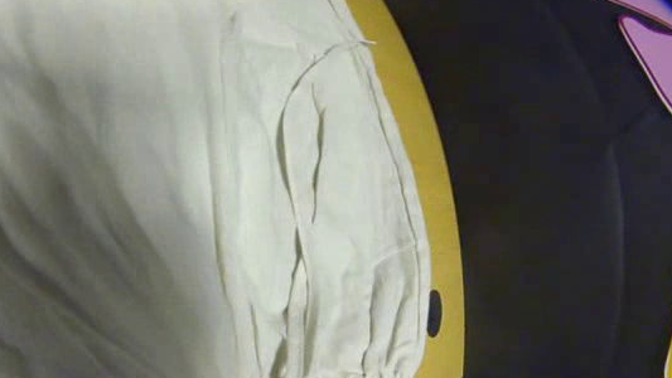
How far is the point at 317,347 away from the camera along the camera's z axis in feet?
0.785

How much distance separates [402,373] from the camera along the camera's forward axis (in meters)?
0.272

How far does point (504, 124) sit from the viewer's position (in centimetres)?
49.9

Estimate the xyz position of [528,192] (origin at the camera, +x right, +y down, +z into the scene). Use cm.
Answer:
(25.1, -1.5, 48.5)

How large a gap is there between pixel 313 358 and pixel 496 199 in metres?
0.382

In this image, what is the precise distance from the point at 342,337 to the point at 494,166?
0.366 meters

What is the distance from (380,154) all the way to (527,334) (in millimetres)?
353

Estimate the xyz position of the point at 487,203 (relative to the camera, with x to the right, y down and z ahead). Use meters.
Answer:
(0.206, 0.008, 0.527)

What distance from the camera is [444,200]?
1.708 feet

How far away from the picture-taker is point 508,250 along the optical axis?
0.507m

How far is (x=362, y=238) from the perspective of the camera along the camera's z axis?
0.984ft

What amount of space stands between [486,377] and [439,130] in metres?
0.393

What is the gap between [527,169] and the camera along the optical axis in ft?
1.589

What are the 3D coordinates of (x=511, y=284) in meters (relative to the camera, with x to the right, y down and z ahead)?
(0.245, 0.121, 0.505)

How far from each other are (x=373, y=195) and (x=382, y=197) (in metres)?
0.011

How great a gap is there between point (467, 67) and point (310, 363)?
1.558 feet

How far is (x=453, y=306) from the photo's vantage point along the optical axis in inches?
20.18

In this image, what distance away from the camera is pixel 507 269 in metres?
0.509
